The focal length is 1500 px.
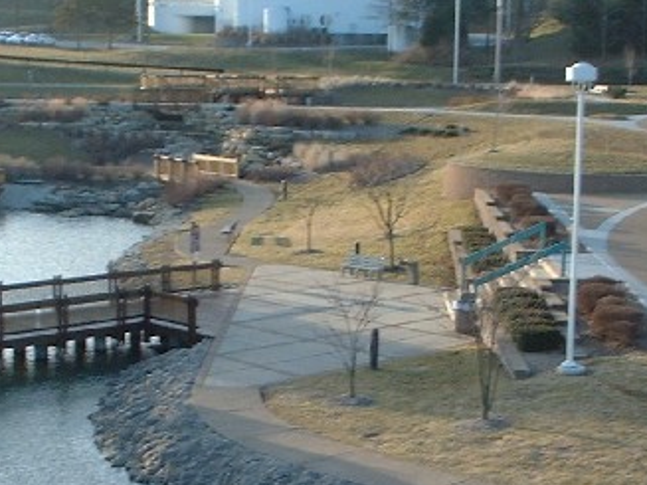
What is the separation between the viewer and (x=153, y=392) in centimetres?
2626

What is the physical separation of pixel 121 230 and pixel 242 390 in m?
25.0

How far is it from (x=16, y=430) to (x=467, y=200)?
19.6 meters

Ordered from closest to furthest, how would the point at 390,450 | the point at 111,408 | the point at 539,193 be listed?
the point at 390,450, the point at 111,408, the point at 539,193

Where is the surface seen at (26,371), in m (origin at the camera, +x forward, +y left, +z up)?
(29.52, 5.89, -2.56)

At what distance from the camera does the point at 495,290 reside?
2856cm

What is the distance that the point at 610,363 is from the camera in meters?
24.5

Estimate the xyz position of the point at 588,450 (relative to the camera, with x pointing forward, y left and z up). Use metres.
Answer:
(20.95, -3.66, -2.87)

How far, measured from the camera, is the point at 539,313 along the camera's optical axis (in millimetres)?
26503

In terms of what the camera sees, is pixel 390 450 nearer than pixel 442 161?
Yes

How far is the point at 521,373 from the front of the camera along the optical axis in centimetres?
2430

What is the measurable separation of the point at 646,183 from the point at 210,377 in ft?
65.8

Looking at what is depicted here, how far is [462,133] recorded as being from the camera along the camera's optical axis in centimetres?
5618

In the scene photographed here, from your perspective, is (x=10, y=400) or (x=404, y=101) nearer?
(x=10, y=400)

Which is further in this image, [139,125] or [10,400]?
[139,125]

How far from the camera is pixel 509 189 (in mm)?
38734

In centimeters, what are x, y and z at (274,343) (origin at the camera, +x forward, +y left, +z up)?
(2850, 94, -192)

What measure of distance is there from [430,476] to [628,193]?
23021mm

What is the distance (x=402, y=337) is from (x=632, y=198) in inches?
578

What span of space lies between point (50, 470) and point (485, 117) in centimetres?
3895

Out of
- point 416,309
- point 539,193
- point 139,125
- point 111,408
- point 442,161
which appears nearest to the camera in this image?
point 111,408

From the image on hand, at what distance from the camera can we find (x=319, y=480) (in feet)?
67.7

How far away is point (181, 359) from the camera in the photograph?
2817 cm
